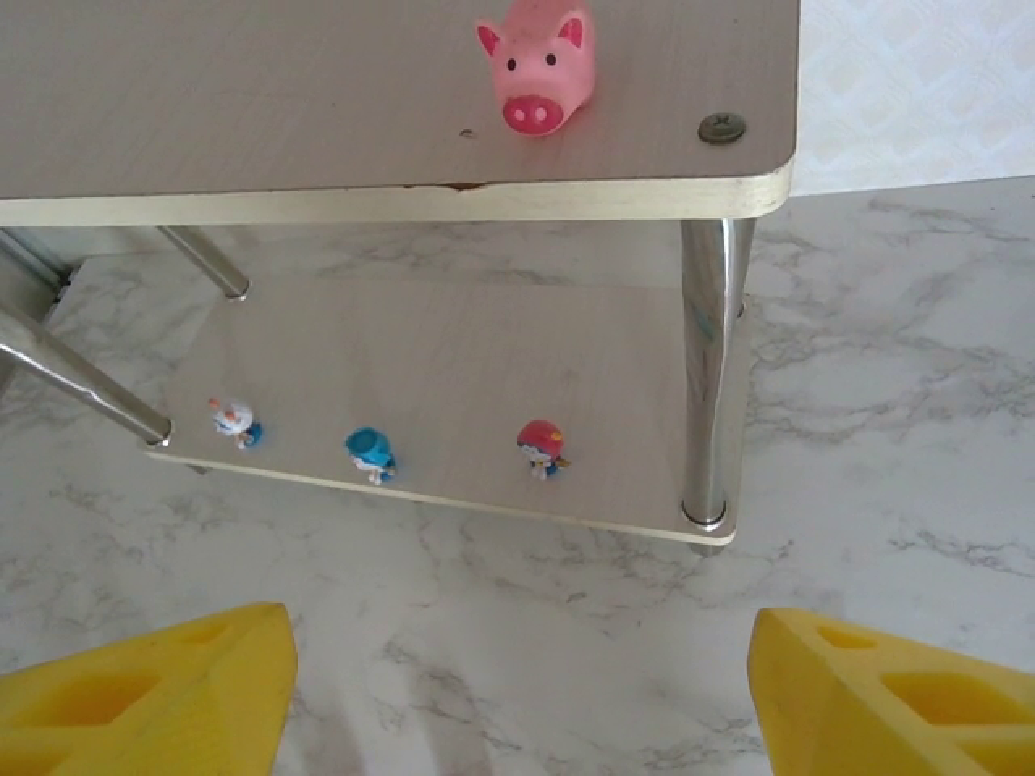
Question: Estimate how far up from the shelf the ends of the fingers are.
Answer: 1.0 inches

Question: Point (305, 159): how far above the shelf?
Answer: 0.0 inches

